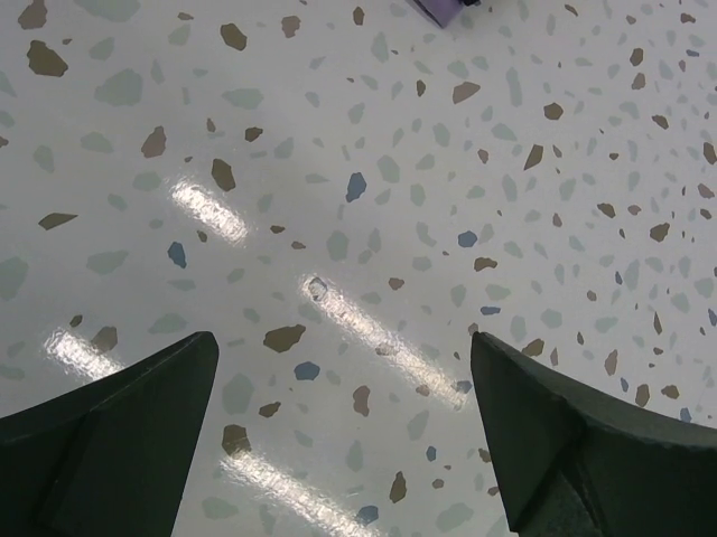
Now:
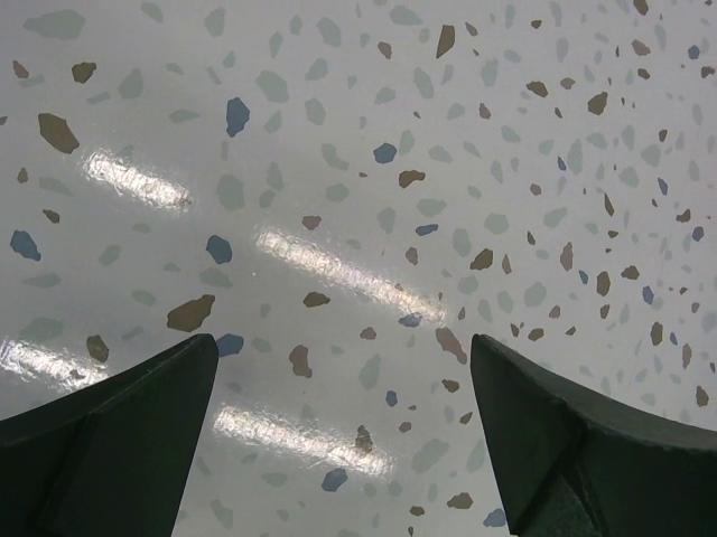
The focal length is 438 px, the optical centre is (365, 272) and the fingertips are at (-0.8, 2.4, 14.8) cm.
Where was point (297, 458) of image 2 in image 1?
[340, 485]
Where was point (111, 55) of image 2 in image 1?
[275, 125]
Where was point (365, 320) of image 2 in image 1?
[422, 377]
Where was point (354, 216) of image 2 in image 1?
[431, 286]
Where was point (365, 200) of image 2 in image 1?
[443, 275]
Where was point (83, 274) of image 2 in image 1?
[212, 286]
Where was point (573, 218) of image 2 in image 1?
[622, 329]
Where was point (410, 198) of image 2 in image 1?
[481, 281]
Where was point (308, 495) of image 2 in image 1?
[343, 520]
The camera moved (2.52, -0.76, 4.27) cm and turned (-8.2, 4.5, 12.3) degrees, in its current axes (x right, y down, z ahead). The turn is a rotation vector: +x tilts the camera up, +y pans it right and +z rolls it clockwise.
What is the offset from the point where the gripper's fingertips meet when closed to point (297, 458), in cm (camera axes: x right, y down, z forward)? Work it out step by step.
In image 1: (340, 485)
Lens distortion: small
Corrected for the turn = (340, 485) rotated by (8.2, -4.5, -12.3) degrees = (345, 417)
Disparity in x = 345 − 297 = 48 px
Pixels from centre = 345 − 365 = -20 px
Depth = (focal length × move right − pixels from centre × move ahead) / disparity = (438 × 2.52 − (-20) × 4.27) / 48 = (1103.76 − (-85.4)) / 48 = 1189.16 / 48 = 24.8 cm
Right of the camera = (x − centre x) × depth / focal length = (297 − 365) × 24.8 / 438 = -3.9 cm
Down from the camera = (y − centre y) × depth / focal length = (458 − 272) × 24.8 / 438 = 10.5 cm
Offset = (right, down, depth) − fingertips = (-3.9, 10.5, 24.8) − (-0.8, 2.4, 14.8) = (-3.1, 8.1, 10.0) cm
Is that point where the fingertips would close? no
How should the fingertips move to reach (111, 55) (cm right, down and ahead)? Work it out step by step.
In image 1: (275, 125)
Lens distortion: small
Corrected for the turn = (275, 125) rotated by (8.2, -4.5, -12.3) degrees = (193, 76)
Disparity in x = 193 − 111 = 82 px
Pixels from centre = 193 − 365 = -172 px
Depth = (focal length × move right − pixels from centre × move ahead) / disparity = (438 × 2.52 − (-172) × 4.27) / 82 = (1103.76 − (-734.44)) / 82 = 1838.2 / 82 = 22.4 cm
Right of the camera ≈ -13.2 cm
Down from the camera ≈ -11.3 cm
Offset = (right, down, depth) − fingertips = (-13.2, -11.3, 22.4) − (-0.8, 2.4, 14.8) = (-12.4, -13.7, 7.6) cm
Is that point where the fingertips would close? no
